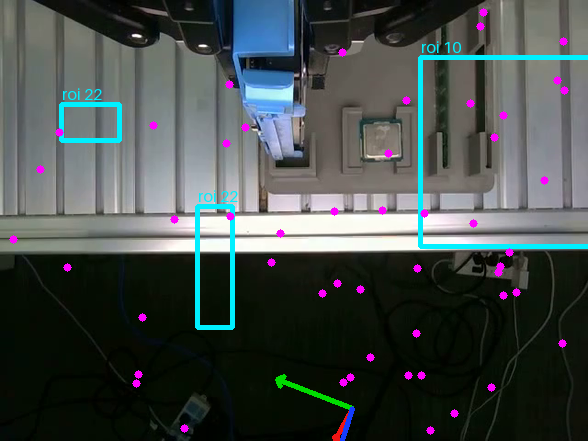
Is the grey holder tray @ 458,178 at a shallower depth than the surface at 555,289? Yes
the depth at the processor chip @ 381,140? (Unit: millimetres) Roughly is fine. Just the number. 316
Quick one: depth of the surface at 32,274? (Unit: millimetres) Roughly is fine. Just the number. 1212
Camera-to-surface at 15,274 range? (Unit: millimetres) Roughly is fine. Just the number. 1214
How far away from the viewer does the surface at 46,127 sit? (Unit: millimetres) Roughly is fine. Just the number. 352
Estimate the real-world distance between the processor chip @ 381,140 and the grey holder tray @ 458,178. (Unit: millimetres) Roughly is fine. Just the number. 79
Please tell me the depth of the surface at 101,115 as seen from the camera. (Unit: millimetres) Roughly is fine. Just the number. 349
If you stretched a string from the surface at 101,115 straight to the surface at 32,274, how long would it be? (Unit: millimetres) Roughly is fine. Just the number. 1146
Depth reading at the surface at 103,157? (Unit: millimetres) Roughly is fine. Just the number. 349
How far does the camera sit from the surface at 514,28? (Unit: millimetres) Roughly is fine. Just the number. 331
